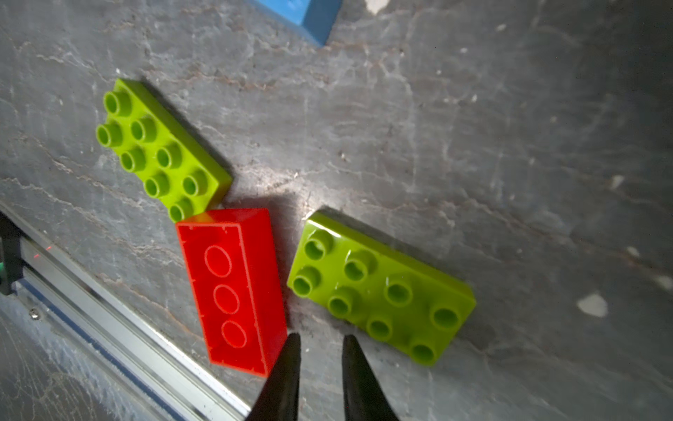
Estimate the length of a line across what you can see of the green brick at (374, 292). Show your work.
Actual size ≈ 3.1 cm
Edge pixels: (357, 326), (397, 250)
Size in the image = √((397 - 357)² + (326 - 250)²) = 86 px
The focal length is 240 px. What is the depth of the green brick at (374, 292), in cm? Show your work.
Depth = focal length · actual size / size in the image = 240 · 3.1 / 86 = 8.7 cm
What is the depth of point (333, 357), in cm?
11.4
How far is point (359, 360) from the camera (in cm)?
7.6
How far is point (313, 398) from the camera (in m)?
0.13
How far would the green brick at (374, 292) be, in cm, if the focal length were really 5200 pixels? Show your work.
Depth = focal length · actual size / size in the image = 5200 · 3.1 / 86 = 187.4 cm
